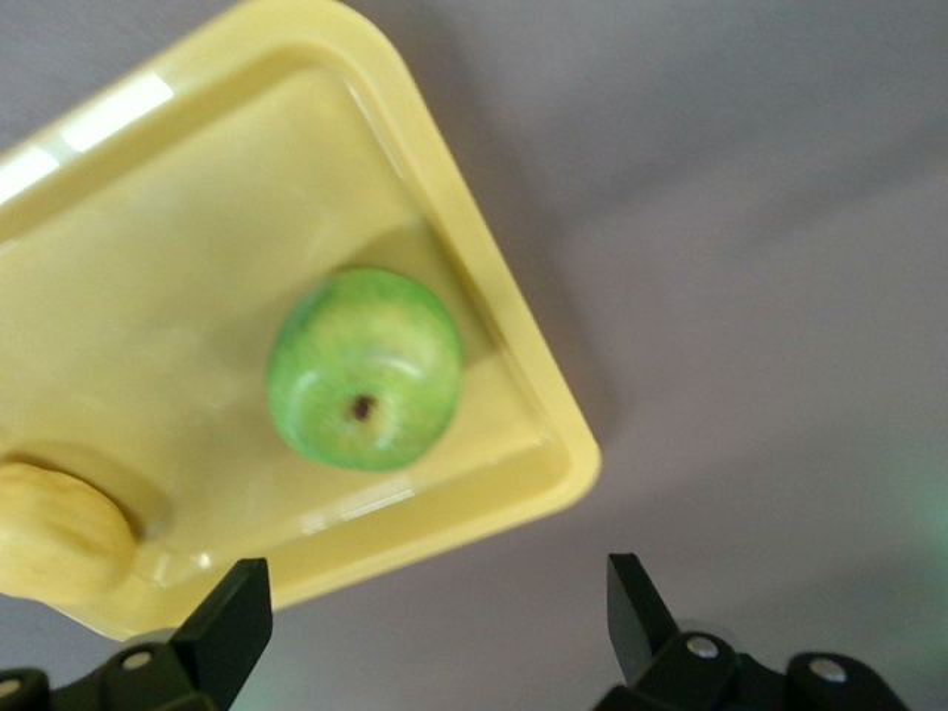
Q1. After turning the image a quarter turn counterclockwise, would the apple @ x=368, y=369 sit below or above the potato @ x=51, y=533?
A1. above

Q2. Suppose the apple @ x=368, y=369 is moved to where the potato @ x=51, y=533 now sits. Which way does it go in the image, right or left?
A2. left

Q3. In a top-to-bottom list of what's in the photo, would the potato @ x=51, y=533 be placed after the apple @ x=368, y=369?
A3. yes

